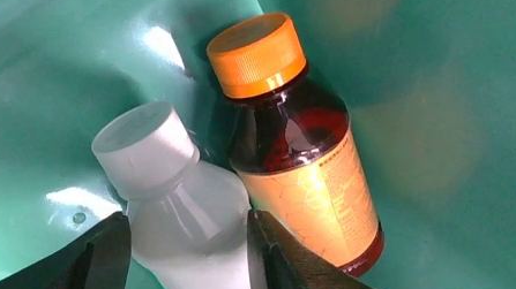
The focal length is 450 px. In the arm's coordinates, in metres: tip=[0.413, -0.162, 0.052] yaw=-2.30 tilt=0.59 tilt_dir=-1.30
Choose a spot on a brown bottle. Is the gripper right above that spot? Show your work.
Brown bottle: pixel (293, 157)
Spot straight below the gripper: (187, 219)
Gap right in the image ≈ 0.032 m
Gap up in the image ≈ 0.022 m
Image right, in the arm's axes = (cos(yaw), sin(yaw)) = (cos(-2.30), sin(-2.30)) = (-0.666, -0.746)
Image up, in the arm's axes = (-sin(yaw), cos(yaw)) = (0.746, -0.666)
Move = gap right × image right + gap up × image up = 0.032 × (-0.666, -0.746) + 0.022 × (0.746, -0.666) = (-0.005, -0.039) m
Goal = tip + move = (0.413, -0.162) + (-0.005, -0.039) = (0.408, -0.201) m
Distance to move = √((-0.005)² + (-0.039)²) = 0.039 m
Lined up (within 0.02 m)? 0.039 ≥ 0.02, so no
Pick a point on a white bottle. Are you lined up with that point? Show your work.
White bottle: pixel (188, 204)
Spot straight below the gripper: (187, 219)
Gap right in the image ≈ -0.002 m
Gap up in the image ≈ 0.009 m
Image right, in the arm's axes = (cos(yaw), sin(yaw)) = (cos(-2.30), sin(-2.30)) = (-0.666, -0.746)
Image up, in the arm's axes = (-sin(yaw), cos(yaw)) = (0.746, -0.666)
Move = gap right × image right + gap up × image up = -0.002 × (-0.666, -0.746) + 0.009 × (0.746, -0.666) = (0.008, -0.005) m
Goal = tip + move = (0.413, -0.162) + (0.008, -0.005) = (0.421, -0.167) m
Distance to move = √(0.008² + (-0.005)²) = 0.009 m
Lined up (within 0.02 m)? 0.009 < 0.02, so yes
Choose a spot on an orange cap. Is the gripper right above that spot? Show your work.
Orange cap: pixel (255, 56)
Spot straight below the gripper: (187, 219)
Gap right in the image ≈ 0.021 m
Gap up in the image ≈ 0.053 m
Image right, in the arm's axes = (cos(yaw), sin(yaw)) = (cos(-2.30), sin(-2.30)) = (-0.666, -0.746)
Image up, in the arm's axes = (-sin(yaw), cos(yaw)) = (0.746, -0.666)
Move = gap right × image right + gap up × image up = 0.021 × (-0.666, -0.746) + 0.053 × (0.746, -0.666) = (0.026, -0.051) m
Goal = tip + move = (0.413, -0.162) + (0.026, -0.051) = (0.439, -0.213) m
Distance to move = √(0.026² + (-0.051)²) = 0.057 m
Lined up (within 0.02 m)? 0.057 ≥ 0.02, so no
